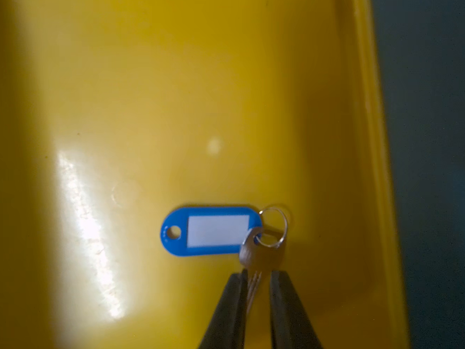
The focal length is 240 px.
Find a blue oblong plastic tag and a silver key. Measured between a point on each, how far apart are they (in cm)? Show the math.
Blue oblong plastic tag: pixel (214, 227), depth ≈ 11.4 cm
Silver key: pixel (261, 258), depth ≈ 11.9 cm
Gap in the image plane ≈ 2.8 cm
Depth gap = 11.9 - 11.4 = 0.5 cm
Distance = √(gap in the image plane² + depth gap²) = √(2.8² + 0.5²) = 2.8 cm
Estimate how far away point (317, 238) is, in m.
0.133
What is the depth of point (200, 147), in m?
0.115
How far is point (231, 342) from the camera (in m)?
0.065
